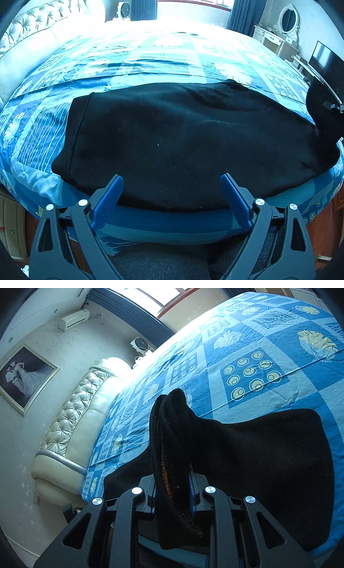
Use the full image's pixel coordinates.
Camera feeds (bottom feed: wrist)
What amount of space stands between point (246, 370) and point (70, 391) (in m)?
1.79

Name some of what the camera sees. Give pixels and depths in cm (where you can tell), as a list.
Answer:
- pants (172,439): 10.5 cm
- cream tufted headboard (71,425): 97.6 cm
- wall air conditioner (74,319)

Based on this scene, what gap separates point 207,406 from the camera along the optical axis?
287 millimetres

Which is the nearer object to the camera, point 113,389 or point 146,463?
point 146,463

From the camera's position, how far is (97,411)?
1182mm

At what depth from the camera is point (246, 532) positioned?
0.151 feet

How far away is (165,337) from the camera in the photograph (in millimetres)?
2250

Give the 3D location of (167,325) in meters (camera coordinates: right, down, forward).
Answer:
(-0.121, -2.251, 2.102)

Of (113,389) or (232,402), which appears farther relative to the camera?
(113,389)

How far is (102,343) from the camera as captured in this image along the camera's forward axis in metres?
1.74

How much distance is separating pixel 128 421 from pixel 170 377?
31.8 centimetres

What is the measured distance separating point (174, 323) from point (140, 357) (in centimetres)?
124.3

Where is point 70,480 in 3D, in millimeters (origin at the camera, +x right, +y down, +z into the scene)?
(-849, 392, 779)

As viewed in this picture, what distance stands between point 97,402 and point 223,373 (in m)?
1.32

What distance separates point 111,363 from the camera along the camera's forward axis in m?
1.49

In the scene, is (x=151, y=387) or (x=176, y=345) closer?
(x=151, y=387)

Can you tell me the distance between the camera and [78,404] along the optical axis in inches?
43.18

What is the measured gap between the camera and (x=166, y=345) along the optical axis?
1024 mm
